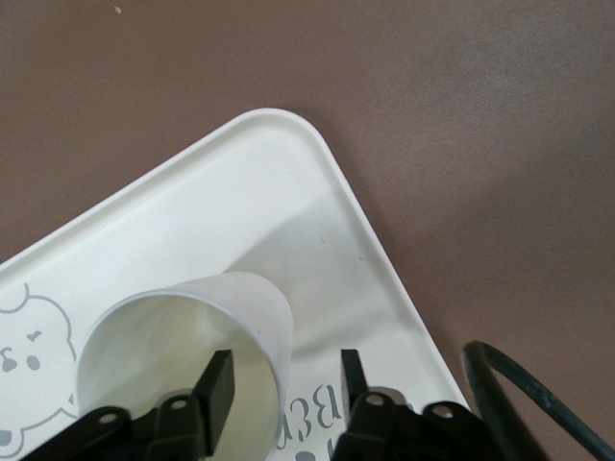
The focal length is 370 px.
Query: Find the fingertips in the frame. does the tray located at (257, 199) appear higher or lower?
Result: Higher.
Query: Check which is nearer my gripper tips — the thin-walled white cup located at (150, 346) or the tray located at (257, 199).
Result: The thin-walled white cup.
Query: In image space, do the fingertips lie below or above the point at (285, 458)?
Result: Above.
